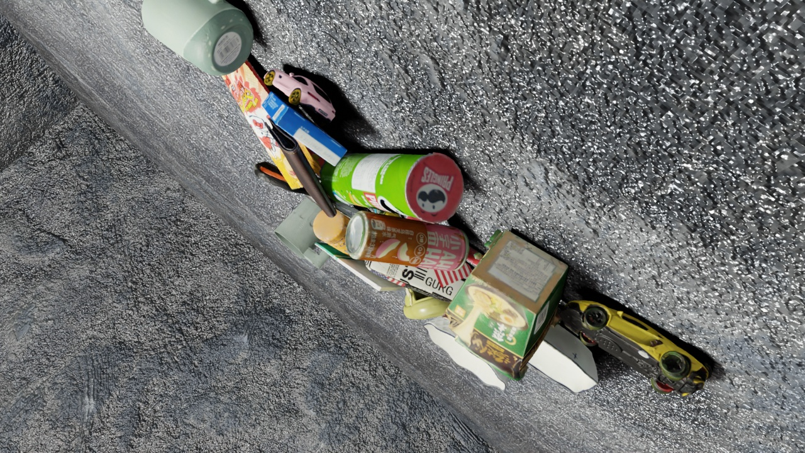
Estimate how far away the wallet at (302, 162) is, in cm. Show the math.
Endpoints: (271, 120), (330, 217)
Actual size ~ 14.9 cm
Size in the image = sqrt((330 - 271)**2 + (217 - 120)**2) = 114 px
Focal length ~ 580 px
Depth = focal length * actual size / size in the image = 580 * 14.9 / 114 = 75.8 cm
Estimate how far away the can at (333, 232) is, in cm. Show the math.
Endpoints: (338, 210), (338, 250)
Actual size ~ 7.1 cm
Size in the image = 250 - 210 = 40 px
Depth = focal length * actual size / size in the image = 580 * 7.1 / 40 = 103.0 cm
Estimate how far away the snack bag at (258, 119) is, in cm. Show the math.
Endpoints: (223, 78), (302, 185)
Actual size ~ 19.3 cm
Size in the image = sqrt((302 - 223)**2 + (185 - 78)**2) = 133 px
Depth = focal length * actual size / size in the image = 580 * 19.3 / 133 = 84.2 cm
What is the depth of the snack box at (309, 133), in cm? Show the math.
Endpoints: (264, 101), (340, 159)
Actual size ~ 11.9 cm
Size in the image = sqrt((340 - 264)**2 + (159 - 101)**2) = 96 px
Depth = focal length * actual size / size in the image = 580 * 11.9 / 96 = 71.9 cm
